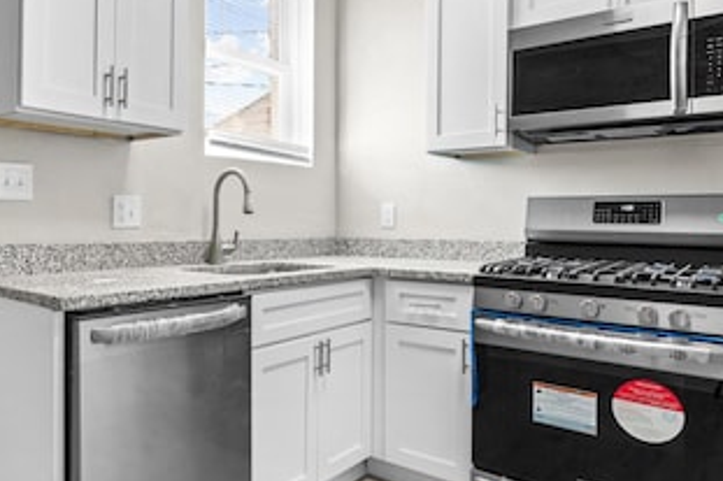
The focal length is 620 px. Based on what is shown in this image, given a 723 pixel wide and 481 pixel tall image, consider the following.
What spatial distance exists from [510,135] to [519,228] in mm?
489

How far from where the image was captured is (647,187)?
2.67m

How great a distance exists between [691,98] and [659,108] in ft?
0.32

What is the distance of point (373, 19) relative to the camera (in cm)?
336

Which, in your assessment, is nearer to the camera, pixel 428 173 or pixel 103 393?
pixel 103 393

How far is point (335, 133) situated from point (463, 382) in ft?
5.46

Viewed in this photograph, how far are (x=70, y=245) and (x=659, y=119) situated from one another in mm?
2146

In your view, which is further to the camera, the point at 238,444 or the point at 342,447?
the point at 342,447

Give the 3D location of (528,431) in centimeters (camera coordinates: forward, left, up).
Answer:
(220, -54, -64)

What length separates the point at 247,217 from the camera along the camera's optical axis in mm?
2895

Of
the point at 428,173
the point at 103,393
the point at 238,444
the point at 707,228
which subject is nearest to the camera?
the point at 103,393

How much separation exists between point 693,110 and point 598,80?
33cm

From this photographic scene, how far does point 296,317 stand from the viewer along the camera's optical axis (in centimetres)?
222

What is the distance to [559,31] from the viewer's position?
8.10 feet

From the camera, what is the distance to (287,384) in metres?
2.19

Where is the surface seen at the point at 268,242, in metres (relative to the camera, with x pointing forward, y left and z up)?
(3.00, 0.48, -0.01)

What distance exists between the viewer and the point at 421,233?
10.6 feet

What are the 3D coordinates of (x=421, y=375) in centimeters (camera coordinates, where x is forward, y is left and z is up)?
(253, -22, -53)

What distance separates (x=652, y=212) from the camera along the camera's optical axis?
97.5 inches

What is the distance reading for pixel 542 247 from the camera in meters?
2.72

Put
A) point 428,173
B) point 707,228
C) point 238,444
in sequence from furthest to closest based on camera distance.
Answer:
1. point 428,173
2. point 707,228
3. point 238,444

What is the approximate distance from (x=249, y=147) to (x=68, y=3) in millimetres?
1302

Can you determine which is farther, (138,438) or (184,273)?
(184,273)
